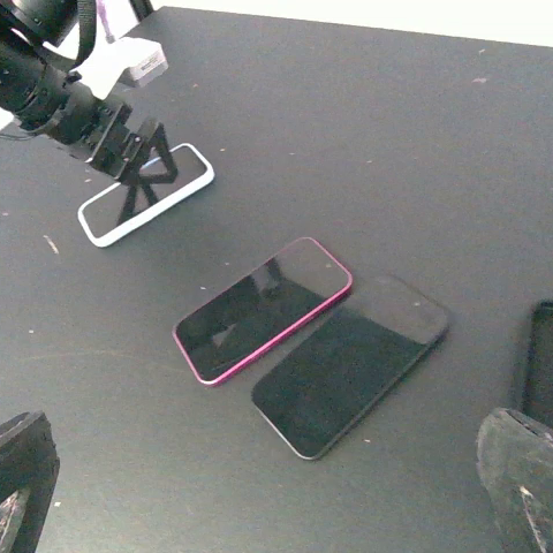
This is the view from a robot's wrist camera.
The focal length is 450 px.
> Is the plain black phone @ <334, 377> inside a full-height crop that spans from the image's left edge to the gripper?
no
> Seen from the wrist camera, if the plain black phone @ <334, 377> were carried over to a box held by the gripper, which way would the plain black phone @ <334, 377> move, left or right?
left
